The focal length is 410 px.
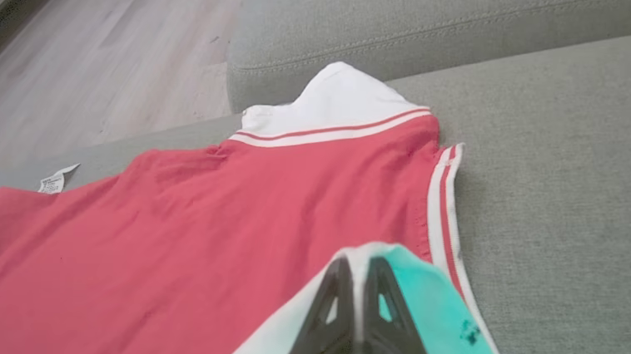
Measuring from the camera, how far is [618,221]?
0.191 meters

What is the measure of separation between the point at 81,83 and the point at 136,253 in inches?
59.07

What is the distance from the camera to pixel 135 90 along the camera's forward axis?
1383 millimetres

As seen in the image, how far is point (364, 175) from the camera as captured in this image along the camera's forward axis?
10.48 inches

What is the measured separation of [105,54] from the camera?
1665 millimetres

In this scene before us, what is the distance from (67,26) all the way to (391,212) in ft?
7.423

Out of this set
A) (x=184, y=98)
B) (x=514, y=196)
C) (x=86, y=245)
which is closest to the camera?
(x=514, y=196)

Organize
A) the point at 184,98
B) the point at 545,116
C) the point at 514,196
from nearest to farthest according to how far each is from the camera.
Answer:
the point at 514,196, the point at 545,116, the point at 184,98

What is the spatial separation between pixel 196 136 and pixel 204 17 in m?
1.316

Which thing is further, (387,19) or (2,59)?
(2,59)

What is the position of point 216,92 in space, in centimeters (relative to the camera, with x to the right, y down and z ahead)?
(-26.8, -22.7, 120.4)

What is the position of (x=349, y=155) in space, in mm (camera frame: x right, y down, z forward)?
(23, -14, 283)

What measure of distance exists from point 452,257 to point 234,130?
0.235m

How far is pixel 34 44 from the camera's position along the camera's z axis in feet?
6.733

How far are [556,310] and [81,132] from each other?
143.3 centimetres

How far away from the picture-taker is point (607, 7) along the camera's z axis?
1.279 ft

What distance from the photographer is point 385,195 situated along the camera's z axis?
0.248 meters

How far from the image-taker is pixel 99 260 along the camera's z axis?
306 millimetres

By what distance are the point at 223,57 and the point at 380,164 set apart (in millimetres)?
1158

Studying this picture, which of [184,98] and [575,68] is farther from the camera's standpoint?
[184,98]

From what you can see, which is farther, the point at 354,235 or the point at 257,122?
the point at 257,122

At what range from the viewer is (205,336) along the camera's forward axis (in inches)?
8.95

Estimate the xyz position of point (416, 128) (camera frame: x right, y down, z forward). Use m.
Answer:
(0.066, -0.031, 0.270)
